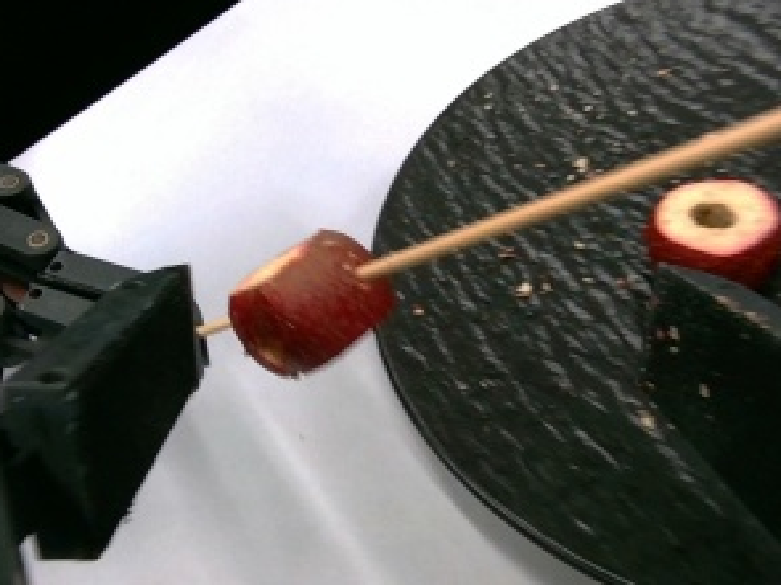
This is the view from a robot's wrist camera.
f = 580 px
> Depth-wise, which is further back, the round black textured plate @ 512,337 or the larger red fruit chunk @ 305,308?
round black textured plate
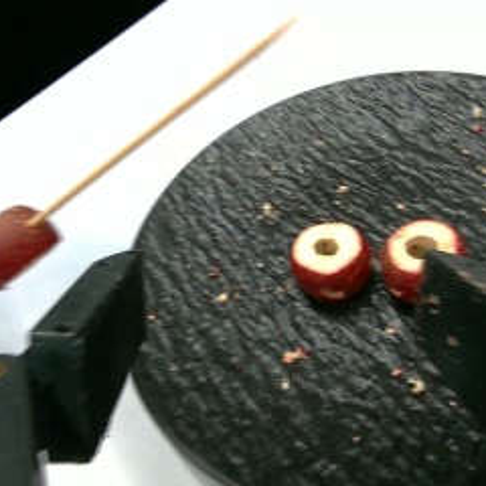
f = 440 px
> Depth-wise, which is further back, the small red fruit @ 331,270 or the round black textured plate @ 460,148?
round black textured plate
